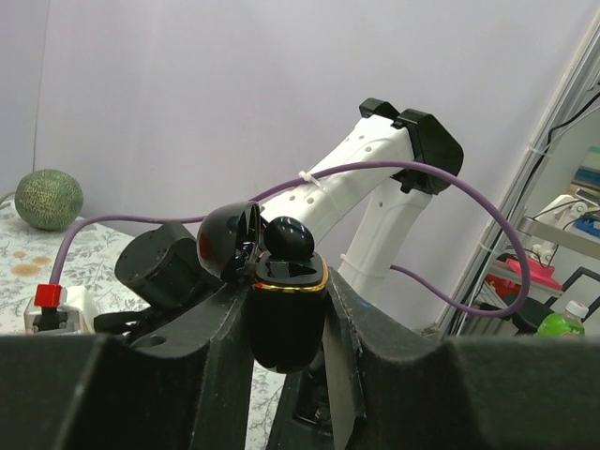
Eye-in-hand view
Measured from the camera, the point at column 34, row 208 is 69.3 cm away.
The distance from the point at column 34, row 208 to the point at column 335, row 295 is 77.5 cm.
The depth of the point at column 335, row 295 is 10.8 cm.
